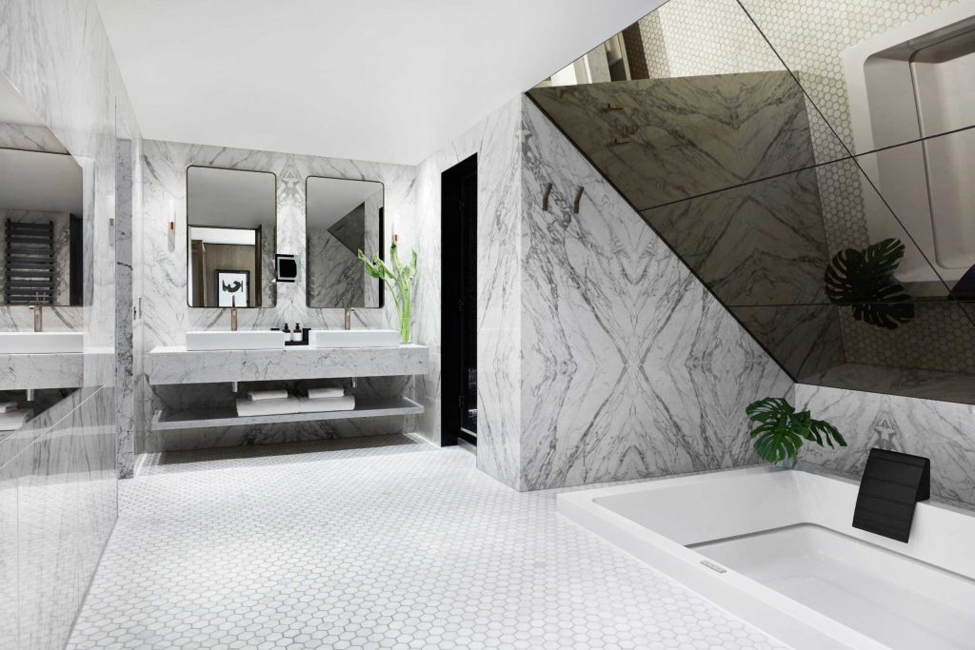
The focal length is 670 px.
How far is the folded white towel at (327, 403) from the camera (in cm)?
443.8
